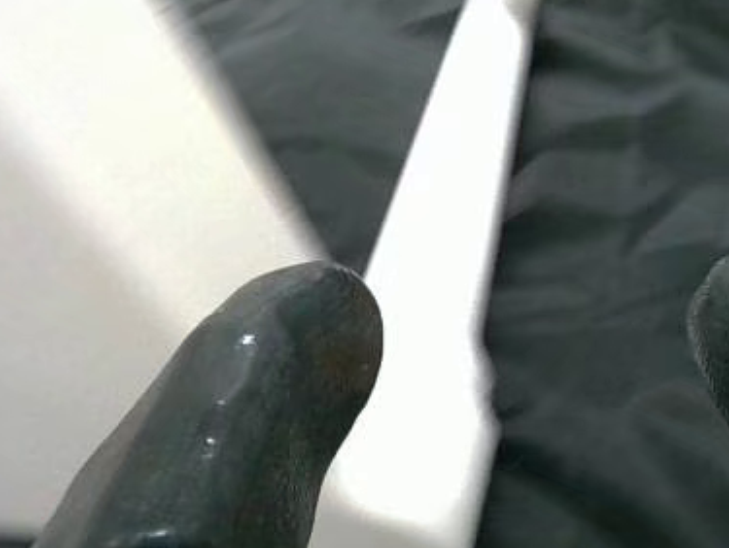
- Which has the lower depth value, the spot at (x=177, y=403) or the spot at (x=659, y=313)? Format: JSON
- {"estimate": "spot at (x=177, y=403)"}
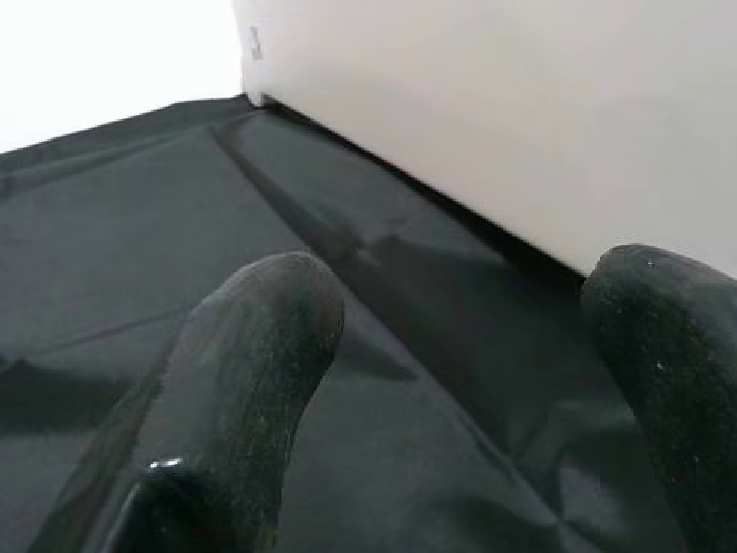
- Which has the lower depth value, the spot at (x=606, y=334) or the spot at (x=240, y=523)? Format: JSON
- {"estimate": "spot at (x=240, y=523)"}
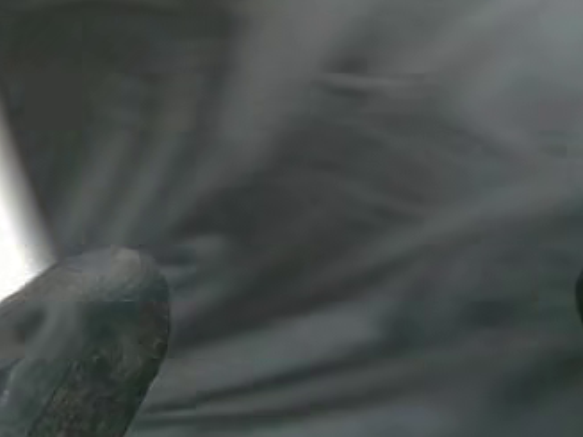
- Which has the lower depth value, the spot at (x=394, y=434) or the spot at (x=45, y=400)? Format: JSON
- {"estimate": "spot at (x=45, y=400)"}
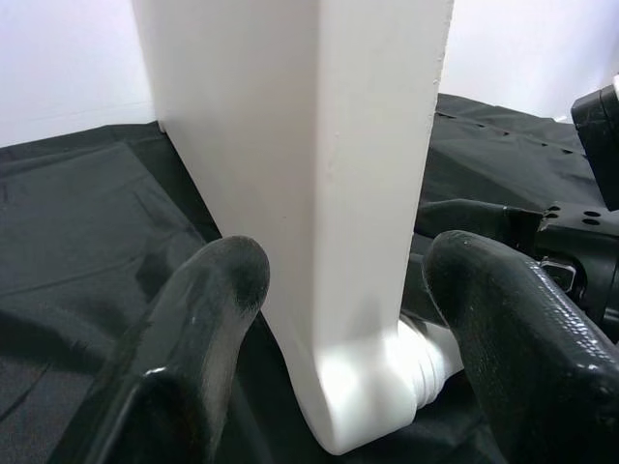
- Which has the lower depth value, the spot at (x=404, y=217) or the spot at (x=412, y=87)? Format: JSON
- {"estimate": "spot at (x=412, y=87)"}
